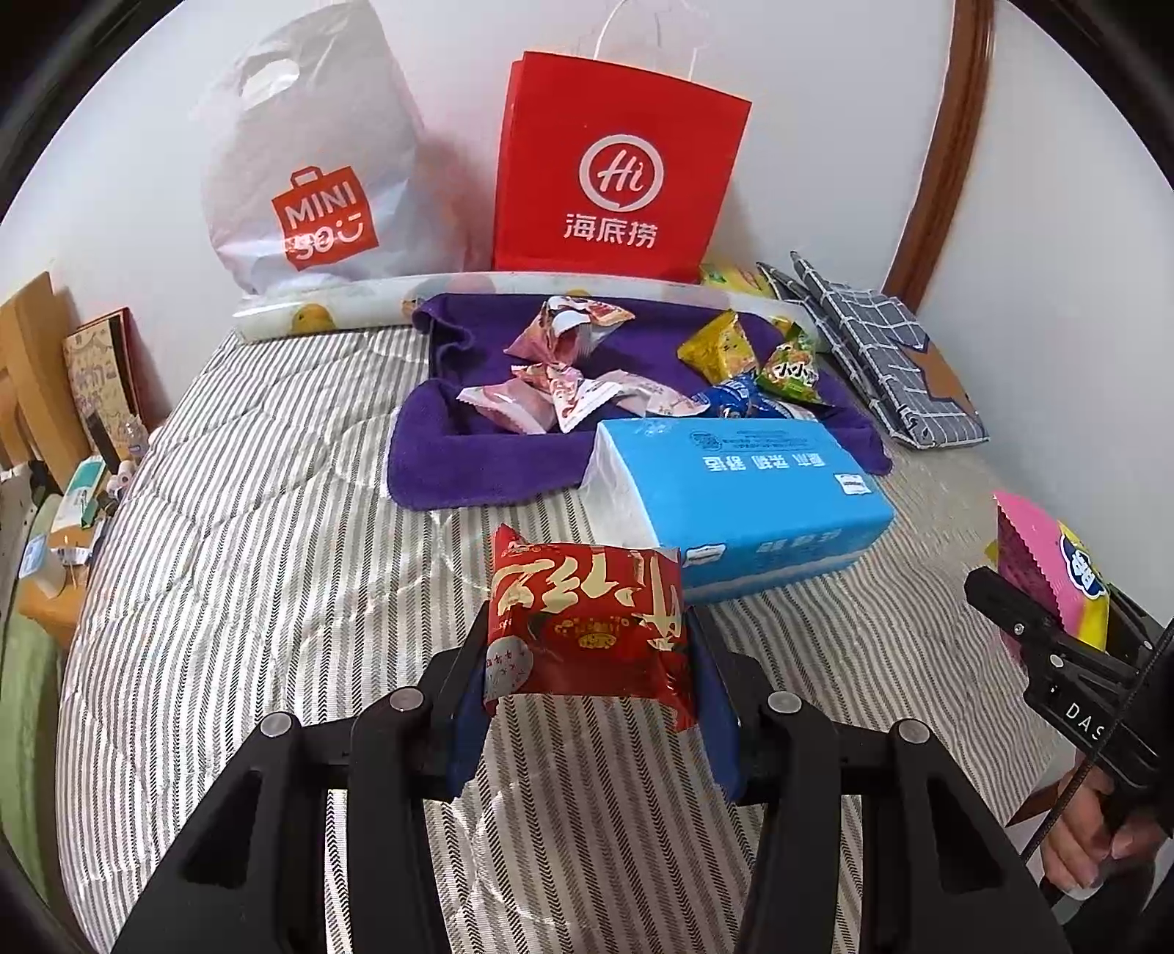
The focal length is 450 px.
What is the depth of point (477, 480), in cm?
23.0
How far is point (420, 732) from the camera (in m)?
0.069
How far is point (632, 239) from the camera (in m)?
0.413
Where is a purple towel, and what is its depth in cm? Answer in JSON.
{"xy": [450, 455], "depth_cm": 22.0}
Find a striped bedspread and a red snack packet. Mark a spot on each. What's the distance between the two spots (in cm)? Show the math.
Striped bedspread: pixel (263, 577), depth ≈ 18.1 cm
Red snack packet: pixel (580, 617), depth ≈ 9.6 cm
Offset across the image ≈ 16.6 cm
Depth offset = 18.1 − 9.6 = 8.5 cm
Total distance = √(offset across the image² + depth offset²) = √(16.6² + 8.5²) = 18.6 cm
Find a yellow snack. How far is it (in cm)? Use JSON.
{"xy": [719, 352], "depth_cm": 34.4}
